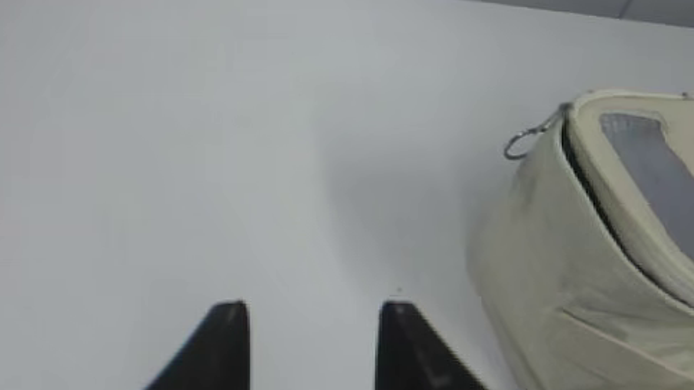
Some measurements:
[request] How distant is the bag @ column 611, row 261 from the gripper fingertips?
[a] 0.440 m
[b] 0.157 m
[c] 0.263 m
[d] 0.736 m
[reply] [c]
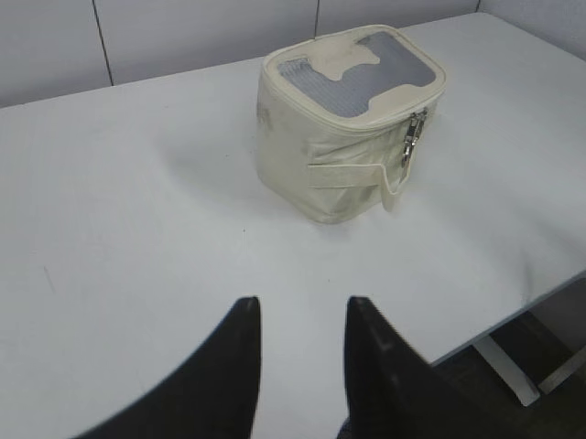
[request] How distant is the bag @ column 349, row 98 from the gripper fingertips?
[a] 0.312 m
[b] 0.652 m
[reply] [a]
